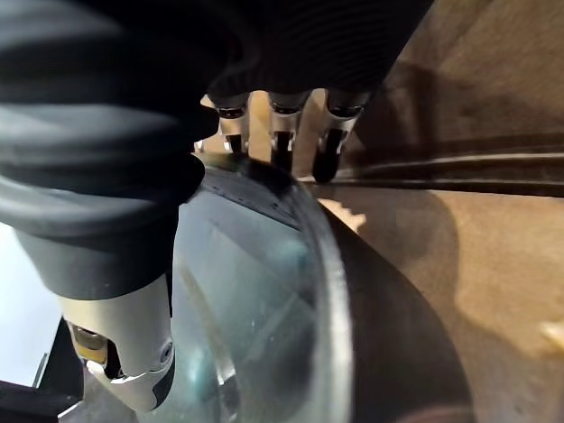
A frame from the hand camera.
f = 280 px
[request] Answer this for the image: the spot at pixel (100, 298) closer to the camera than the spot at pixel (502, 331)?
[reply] yes
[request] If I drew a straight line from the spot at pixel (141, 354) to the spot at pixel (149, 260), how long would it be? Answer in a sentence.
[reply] Going straight from the spot at pixel (141, 354) to the spot at pixel (149, 260) covers 1.3 in.
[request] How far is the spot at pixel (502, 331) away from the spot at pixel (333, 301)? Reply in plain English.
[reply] Straight-line distance, the spot at pixel (502, 331) to the spot at pixel (333, 301): 2.2 in.
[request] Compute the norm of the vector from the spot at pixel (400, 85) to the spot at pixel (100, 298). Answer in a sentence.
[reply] In the real scene, the spot at pixel (400, 85) and the spot at pixel (100, 298) are separated by 5.5 in, point to point.
